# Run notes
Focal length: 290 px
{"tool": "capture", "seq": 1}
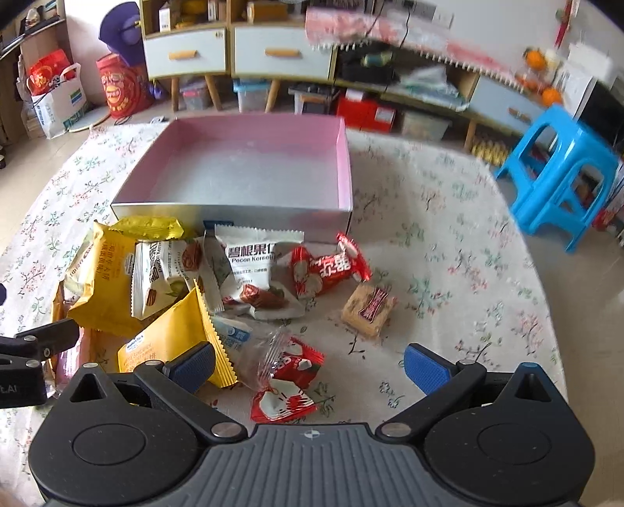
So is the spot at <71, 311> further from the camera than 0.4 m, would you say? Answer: no
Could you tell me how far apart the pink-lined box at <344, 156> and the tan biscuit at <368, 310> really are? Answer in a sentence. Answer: Going straight from the pink-lined box at <344, 156> to the tan biscuit at <368, 310> covers 0.192 m.
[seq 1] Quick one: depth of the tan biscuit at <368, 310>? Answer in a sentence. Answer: The tan biscuit at <368, 310> sits 0.229 m from the camera.
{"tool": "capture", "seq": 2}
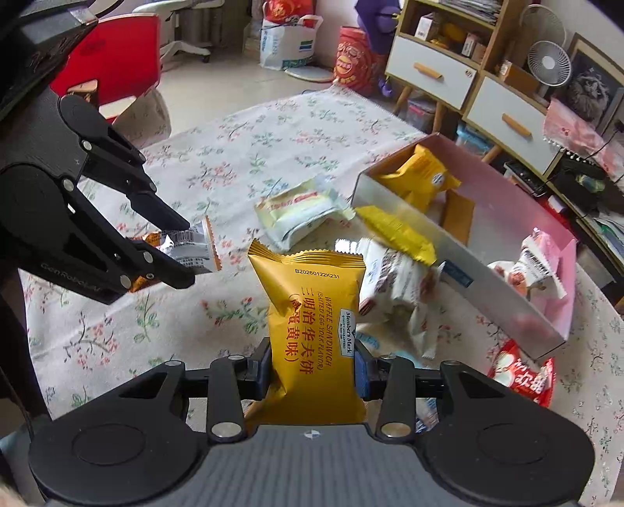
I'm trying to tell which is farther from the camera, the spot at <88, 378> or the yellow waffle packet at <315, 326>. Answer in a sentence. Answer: Checking the spot at <88, 378> against the yellow waffle packet at <315, 326>, the farther from the camera turns out to be the spot at <88, 378>.
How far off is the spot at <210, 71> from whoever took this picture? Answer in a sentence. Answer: In camera coordinates, the spot at <210, 71> has a depth of 1.306 m.
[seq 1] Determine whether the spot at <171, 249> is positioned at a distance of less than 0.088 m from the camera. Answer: no
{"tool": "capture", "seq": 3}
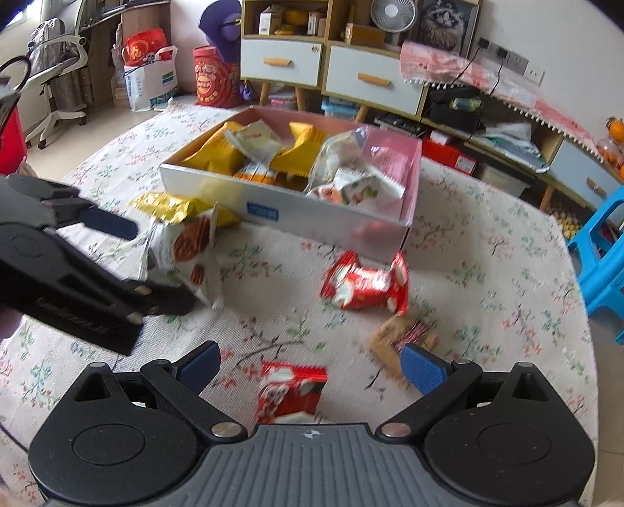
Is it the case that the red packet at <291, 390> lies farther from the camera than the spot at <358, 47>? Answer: no
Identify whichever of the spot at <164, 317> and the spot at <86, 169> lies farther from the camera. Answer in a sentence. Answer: In terms of distance to the camera, between the spot at <164, 317> and the spot at <86, 169> the larger belongs to the spot at <86, 169>.
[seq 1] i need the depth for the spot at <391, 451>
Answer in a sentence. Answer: The spot at <391, 451> appears at a camera distance of 0.049 m.
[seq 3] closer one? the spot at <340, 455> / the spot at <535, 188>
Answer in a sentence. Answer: Measured from the camera, the closer of the spot at <340, 455> and the spot at <535, 188> is the spot at <340, 455>.
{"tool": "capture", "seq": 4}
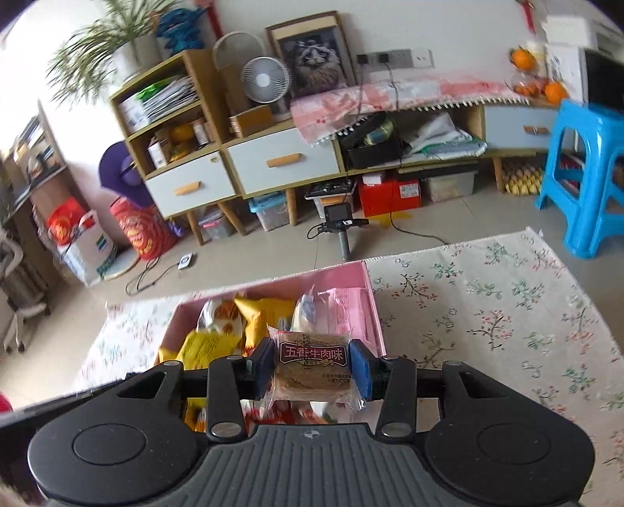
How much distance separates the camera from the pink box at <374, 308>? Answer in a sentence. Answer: The camera is separated from the pink box at <374, 308> by 0.259 m.
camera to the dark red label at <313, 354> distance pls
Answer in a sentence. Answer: The distance between the lens and the dark red label at <313, 354> is 0.124 m.
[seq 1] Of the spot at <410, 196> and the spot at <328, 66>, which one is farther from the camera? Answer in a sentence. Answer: In terms of distance to the camera, between the spot at <328, 66> and the spot at <410, 196> the larger belongs to the spot at <328, 66>.
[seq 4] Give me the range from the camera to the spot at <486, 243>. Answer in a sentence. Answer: The camera sees the spot at <486, 243> at a depth of 0.350 m.
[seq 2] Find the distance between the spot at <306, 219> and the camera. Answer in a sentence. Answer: As far as I can tell, the spot at <306, 219> is 0.250 m from the camera.
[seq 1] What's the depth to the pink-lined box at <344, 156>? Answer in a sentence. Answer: The pink-lined box at <344, 156> is at a depth of 0.322 m.
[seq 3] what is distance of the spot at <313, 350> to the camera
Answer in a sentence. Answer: Seen from the camera, the spot at <313, 350> lies at a depth of 0.192 m.
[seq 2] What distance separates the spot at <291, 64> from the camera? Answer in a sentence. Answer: The camera sees the spot at <291, 64> at a depth of 1.317 m.
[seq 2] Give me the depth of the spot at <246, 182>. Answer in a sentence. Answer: The distance from the camera to the spot at <246, 182> is 0.293 m.
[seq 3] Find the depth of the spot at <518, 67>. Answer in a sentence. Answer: The depth of the spot at <518, 67> is 0.712 m.
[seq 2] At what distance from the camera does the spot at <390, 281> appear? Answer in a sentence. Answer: The z-distance from the camera to the spot at <390, 281> is 0.186 m.
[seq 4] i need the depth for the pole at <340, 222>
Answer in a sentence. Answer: The distance between the lens and the pole at <340, 222> is 0.880 m.
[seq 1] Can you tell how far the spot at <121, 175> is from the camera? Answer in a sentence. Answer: Seen from the camera, the spot at <121, 175> lies at a depth of 0.335 m.
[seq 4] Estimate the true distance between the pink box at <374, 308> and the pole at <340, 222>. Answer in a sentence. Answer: The distance from the pink box at <374, 308> to the pole at <340, 222> is 0.650 m.
